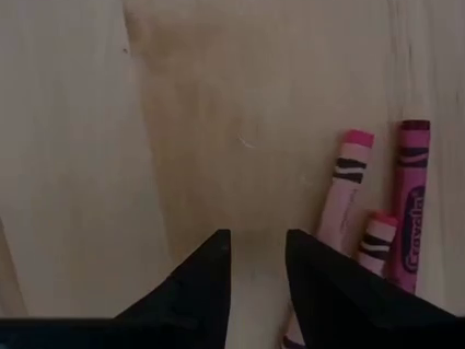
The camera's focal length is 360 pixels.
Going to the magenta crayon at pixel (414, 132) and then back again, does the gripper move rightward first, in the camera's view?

yes

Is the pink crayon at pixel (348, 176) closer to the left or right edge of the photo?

right

